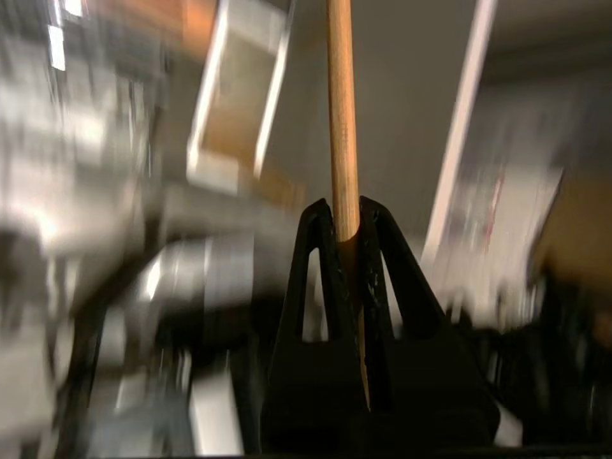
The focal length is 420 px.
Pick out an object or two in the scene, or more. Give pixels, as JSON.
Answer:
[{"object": "stick", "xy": [342, 95]}]

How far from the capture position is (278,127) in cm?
45.7

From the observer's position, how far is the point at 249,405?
0.506 metres

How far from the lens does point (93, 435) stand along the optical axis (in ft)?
1.386

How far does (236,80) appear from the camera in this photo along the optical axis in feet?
1.381

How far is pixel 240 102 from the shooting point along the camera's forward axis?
0.430 metres

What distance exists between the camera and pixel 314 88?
0.434 m

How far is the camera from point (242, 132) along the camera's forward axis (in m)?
0.438

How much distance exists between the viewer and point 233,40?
405 mm
